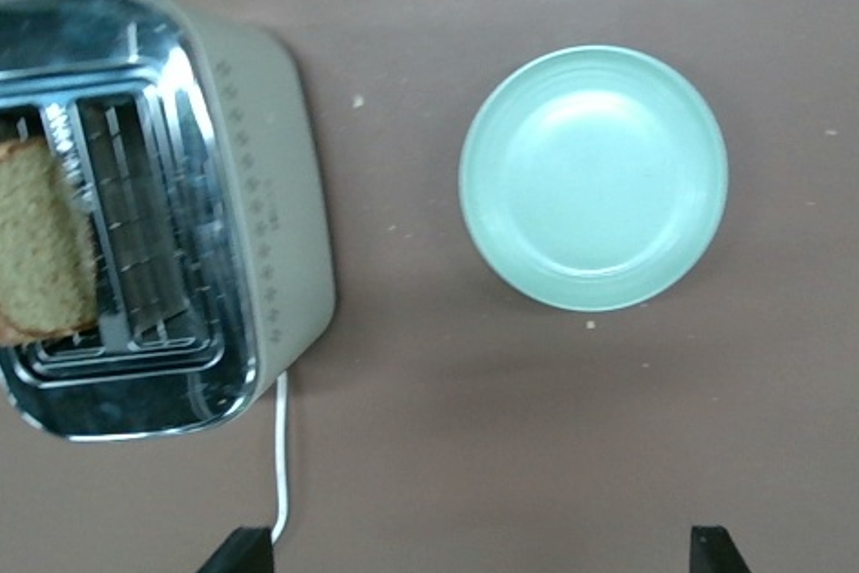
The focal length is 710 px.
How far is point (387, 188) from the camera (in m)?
0.558
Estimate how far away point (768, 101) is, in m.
0.541
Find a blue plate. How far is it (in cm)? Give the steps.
Pixel: (593, 156)
Endpoints: (460, 178), (726, 178)
Size in pixels = 726 - 460 = 266 px
True size ≈ 20.1 cm
Distance = focal length * true size / size in pixels = 710 * 20.1 / 266 = 53.7 cm
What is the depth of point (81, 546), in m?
0.625
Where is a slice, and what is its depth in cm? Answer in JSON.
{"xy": [19, 252], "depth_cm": 36.4}
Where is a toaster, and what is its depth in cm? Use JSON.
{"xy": [168, 106], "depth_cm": 36.7}
